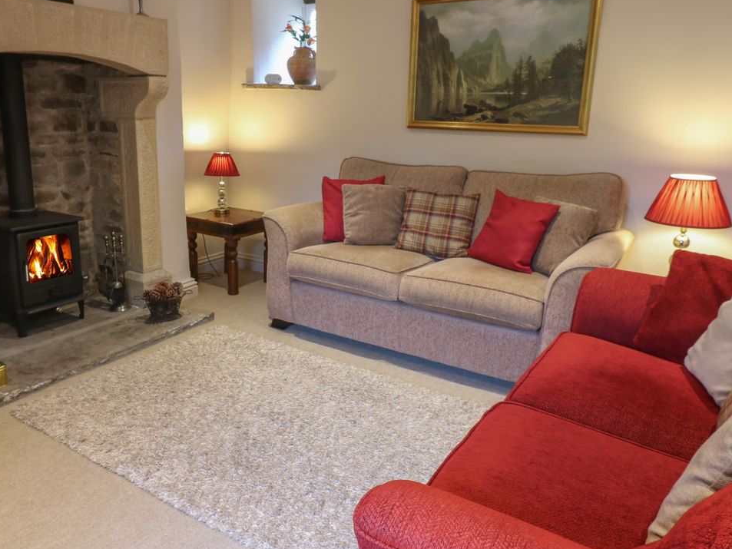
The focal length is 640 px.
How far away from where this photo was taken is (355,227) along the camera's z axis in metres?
3.91

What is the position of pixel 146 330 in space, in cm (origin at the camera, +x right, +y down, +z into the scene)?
(-130, 33, 367)

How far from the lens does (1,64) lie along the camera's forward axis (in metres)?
3.29

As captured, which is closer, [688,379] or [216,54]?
[688,379]

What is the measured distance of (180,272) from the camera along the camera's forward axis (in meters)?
4.34

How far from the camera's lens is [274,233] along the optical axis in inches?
150

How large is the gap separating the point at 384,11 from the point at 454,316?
2165mm

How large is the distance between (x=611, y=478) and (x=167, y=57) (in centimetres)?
335

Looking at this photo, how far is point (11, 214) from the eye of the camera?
353cm

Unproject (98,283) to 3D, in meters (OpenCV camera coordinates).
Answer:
(-1.85, 0.06, 4.26)

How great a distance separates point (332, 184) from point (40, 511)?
254 cm

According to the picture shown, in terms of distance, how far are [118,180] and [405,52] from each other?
2.05 m

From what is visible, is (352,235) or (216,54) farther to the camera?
(216,54)

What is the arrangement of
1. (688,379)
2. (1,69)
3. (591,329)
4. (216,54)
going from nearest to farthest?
(688,379), (591,329), (1,69), (216,54)

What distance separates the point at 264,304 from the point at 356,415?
168 centimetres

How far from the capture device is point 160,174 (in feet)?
13.3

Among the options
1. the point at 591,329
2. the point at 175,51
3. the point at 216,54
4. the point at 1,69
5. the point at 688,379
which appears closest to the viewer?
the point at 688,379

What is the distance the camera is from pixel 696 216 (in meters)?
3.28

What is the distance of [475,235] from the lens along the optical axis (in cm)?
386

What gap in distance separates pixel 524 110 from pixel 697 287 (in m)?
1.85

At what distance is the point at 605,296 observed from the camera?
2673 millimetres

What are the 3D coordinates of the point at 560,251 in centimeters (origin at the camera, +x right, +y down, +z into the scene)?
(100, -12, 345)

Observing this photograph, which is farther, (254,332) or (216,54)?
(216,54)
